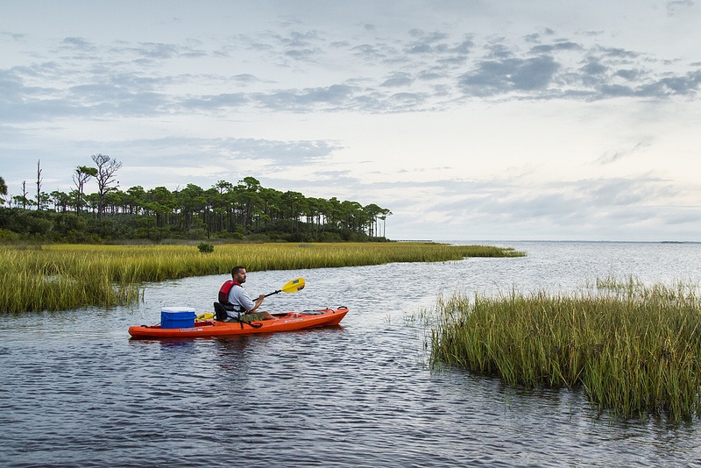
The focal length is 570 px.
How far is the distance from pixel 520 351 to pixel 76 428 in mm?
6806

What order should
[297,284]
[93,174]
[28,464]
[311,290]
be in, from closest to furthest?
1. [28,464]
2. [297,284]
3. [311,290]
4. [93,174]

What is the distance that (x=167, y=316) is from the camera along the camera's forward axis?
13219 mm

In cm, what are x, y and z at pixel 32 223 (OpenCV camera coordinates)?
(-2836, -98, 5116)

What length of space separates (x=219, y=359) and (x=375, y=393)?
3.84m

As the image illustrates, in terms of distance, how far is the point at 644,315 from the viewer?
1209 cm

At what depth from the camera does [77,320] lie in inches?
608

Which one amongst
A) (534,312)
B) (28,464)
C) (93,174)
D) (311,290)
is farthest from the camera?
(93,174)

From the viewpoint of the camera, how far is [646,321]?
1170 centimetres

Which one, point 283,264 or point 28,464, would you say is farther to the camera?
point 283,264

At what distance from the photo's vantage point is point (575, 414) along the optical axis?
8008 mm

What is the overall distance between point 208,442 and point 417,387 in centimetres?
378

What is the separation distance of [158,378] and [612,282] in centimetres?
2331

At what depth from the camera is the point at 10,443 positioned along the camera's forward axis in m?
6.77

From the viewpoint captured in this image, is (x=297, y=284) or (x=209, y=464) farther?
(x=297, y=284)

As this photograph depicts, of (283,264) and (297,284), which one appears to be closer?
(297,284)

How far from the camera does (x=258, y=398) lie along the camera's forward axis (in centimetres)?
885

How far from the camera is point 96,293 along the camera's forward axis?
18.5m

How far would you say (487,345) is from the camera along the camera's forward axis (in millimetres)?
10250

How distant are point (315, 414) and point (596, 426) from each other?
376 cm

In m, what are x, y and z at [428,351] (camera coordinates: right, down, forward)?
(1.67, 2.54, 12.33)

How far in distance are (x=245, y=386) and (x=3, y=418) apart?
3.46 metres

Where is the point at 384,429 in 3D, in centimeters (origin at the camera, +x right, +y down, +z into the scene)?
(44, 255, 745)
